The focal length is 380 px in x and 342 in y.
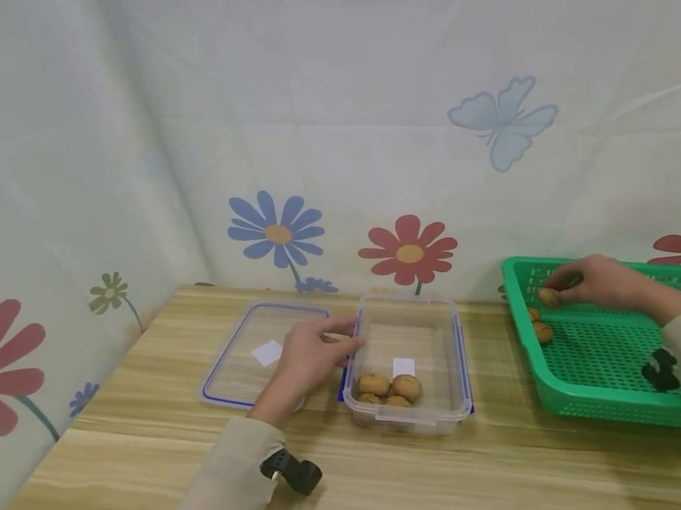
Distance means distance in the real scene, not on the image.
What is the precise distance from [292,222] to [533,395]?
1.394 feet

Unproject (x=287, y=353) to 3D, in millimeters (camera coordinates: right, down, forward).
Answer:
(-60, 125, 441)

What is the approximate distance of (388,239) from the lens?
58.7 cm

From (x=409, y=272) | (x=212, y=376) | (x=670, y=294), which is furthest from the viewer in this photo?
(x=409, y=272)

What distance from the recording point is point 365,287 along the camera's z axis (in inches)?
26.10

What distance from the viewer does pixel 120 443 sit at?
451 millimetres

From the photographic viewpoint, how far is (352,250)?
611mm

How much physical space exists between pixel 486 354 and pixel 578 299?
154mm

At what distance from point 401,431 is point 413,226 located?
0.301 m

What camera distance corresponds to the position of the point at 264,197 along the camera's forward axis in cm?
56.1

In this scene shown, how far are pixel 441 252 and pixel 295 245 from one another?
0.230 m

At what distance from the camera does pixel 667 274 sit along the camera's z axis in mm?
553

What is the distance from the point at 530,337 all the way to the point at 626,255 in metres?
0.258

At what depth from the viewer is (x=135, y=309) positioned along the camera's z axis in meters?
0.625

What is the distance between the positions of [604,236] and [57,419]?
778 mm

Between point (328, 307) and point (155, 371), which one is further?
point (328, 307)

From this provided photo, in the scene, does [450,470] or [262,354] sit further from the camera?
[262,354]

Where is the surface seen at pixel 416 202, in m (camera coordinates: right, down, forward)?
(0.107, -0.082, 0.534)

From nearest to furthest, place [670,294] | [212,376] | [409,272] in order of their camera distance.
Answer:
1. [670,294]
2. [212,376]
3. [409,272]

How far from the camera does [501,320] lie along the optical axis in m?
0.615

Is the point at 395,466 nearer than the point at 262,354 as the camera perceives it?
Yes

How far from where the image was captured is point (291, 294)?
2.277 feet

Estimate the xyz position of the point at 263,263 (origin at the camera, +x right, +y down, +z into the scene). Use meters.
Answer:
(-0.132, 0.016, 0.659)
